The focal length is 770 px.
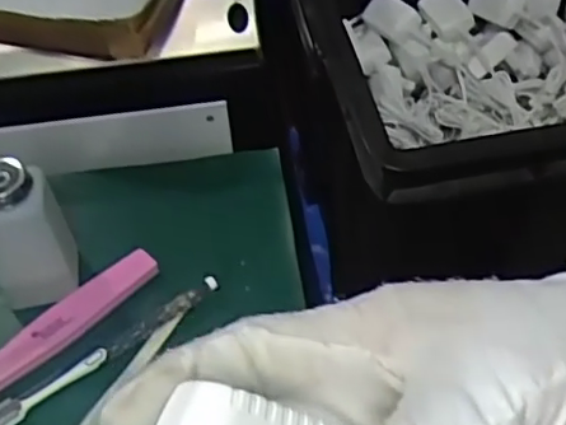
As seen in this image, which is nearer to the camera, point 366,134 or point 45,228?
point 366,134

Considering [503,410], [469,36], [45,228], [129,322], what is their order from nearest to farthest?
[503,410], [45,228], [129,322], [469,36]

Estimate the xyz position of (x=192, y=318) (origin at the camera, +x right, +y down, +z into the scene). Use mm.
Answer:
(-68, 80, 581)

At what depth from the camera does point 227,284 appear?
59.5 centimetres

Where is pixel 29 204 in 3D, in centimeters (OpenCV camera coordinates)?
(-17.4, -0.6, 53.1)

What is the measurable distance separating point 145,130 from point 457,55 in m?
0.338

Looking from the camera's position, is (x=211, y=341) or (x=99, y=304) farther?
(x=99, y=304)

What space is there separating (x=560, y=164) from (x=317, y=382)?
1.080 feet

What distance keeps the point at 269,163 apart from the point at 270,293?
0.439 feet

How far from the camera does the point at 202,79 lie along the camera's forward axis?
73.9 cm

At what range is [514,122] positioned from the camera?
0.752 m

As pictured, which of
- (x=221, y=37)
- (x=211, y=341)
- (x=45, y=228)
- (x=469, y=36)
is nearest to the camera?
(x=211, y=341)

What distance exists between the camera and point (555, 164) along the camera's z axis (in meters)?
0.492

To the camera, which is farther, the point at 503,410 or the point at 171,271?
the point at 171,271

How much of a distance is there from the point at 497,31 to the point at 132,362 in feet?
1.711

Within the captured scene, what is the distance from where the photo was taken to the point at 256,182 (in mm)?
658

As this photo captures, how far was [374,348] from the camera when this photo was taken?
8.60 inches

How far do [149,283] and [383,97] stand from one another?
30.4cm

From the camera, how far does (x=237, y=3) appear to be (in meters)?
0.707

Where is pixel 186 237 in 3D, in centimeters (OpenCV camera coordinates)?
(-7.8, 2.0, 62.0)

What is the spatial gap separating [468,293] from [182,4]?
0.539 metres

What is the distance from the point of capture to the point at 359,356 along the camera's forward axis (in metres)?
0.218

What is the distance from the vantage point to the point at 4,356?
21.99 inches
